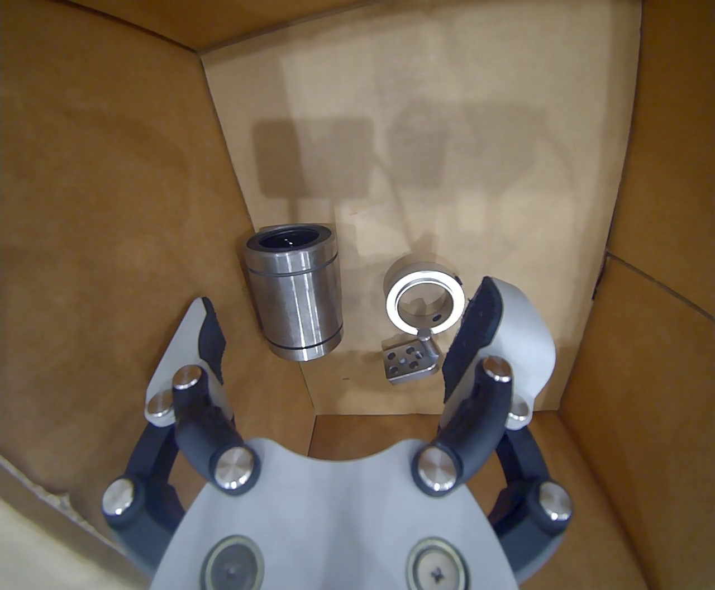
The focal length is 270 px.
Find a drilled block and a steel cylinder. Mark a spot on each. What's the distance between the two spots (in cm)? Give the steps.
Drilled block: pixel (405, 363), depth ≈ 19.2 cm
Steel cylinder: pixel (293, 291), depth ≈ 13.4 cm
Offset in the image plane ≈ 8.8 cm
Depth offset = 19.2 − 13.4 = 5.8 cm
Straight-line distance = √(offset in the image plane² + depth offset²) = √(8.8² + 5.8²) = 10.5 cm
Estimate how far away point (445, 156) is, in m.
0.142
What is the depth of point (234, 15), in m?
0.105
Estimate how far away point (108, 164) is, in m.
0.085
